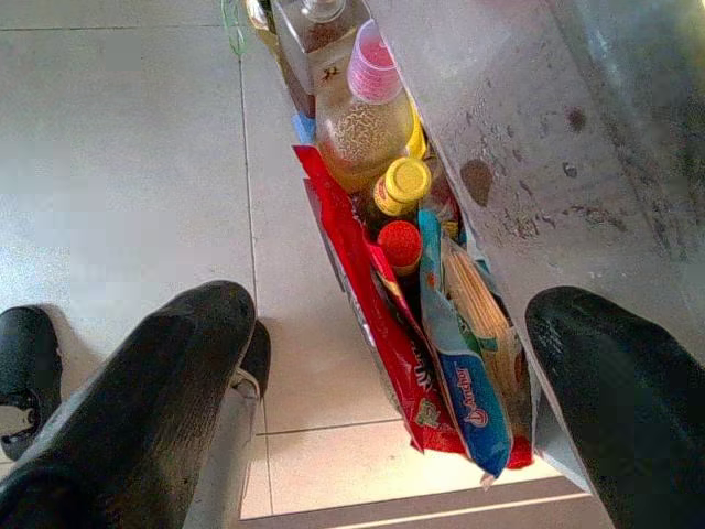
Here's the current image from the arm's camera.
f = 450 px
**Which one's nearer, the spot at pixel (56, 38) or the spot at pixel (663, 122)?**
spot at pixel (663, 122)

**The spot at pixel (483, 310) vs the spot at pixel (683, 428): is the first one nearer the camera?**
no

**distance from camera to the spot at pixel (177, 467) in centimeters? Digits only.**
6.6

